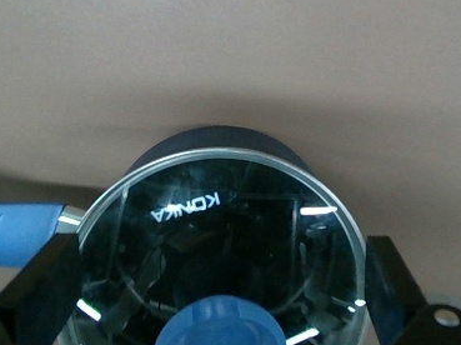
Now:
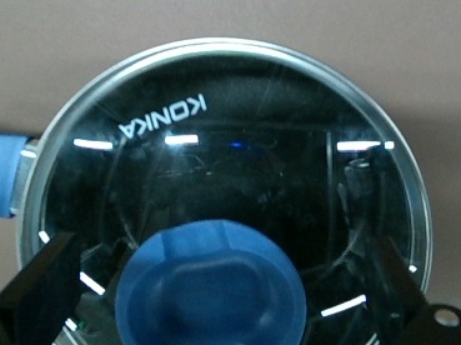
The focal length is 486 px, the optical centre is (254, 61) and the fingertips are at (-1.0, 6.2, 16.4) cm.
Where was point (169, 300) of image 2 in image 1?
out of view
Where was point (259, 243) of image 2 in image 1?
[258, 312]
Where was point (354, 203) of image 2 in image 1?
[310, 258]
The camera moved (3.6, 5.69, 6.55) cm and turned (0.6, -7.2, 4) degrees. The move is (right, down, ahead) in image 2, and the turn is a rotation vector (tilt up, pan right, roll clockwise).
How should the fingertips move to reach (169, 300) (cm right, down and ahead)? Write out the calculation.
In image 1: out of view, so can't triangulate
Depth by eye ≈ 15.2 cm
Right of the camera = (x − centre x) × depth / focal length = (169 − 254) × 15.2 / 486 = -2.7 cm
Down from the camera = (y − centre y) × depth / focal length = (300 − 61) × 15.2 / 486 = 7.5 cm
Offset = (right, down, depth) − fingertips = (-2.7, 7.5, 15.2) − (-1.0, 6.2, 16.4) = (-1.7, 1.3, -1.2) cm
Would the fingertips close on that exact spot? maybe
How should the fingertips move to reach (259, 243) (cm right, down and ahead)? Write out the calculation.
In image 1: (258, 312)
Lens distortion: small
Corrected for the turn = (258, 312) rotated by (-0.6, 7.2, -4) degrees = (338, 318)
Disparity in x = 338 − 259 = 79 px
Pixels from centre = 338 − 254 = 84 px
Depth = (focal length × move right − pixels from centre × move ahead) / disparity = (486 × 3.6 − 84 × 6.55) / 79 = (1749.6 − 550.2) / 79 = 1199.4 / 79 = 15.2 cm
Right of the camera = (x − centre x) × depth / focal length = (259 − 254) × 15.2 / 486 = 0.2 cm
Down from the camera = (y − centre y) × depth / focal length = (243 − 61) × 15.2 / 486 = 5.7 cm
Offset = (right, down, depth) − fingertips = (0.2, 5.7, 15.2) − (-1.0, 6.2, 16.4) = (1.2, -0.5, -1.2) cm
Would the fingertips close on that exact spot? yes
